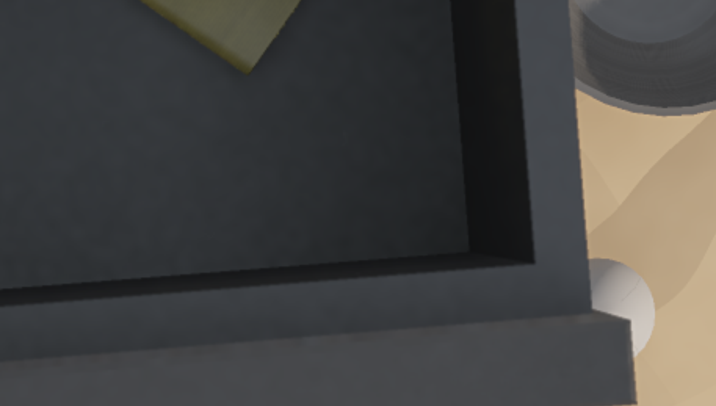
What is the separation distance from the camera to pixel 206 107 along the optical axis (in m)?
0.381

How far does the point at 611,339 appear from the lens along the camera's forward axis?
0.281m

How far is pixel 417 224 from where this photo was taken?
38.4 centimetres

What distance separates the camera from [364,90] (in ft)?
1.256

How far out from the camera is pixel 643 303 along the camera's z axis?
0.706 metres
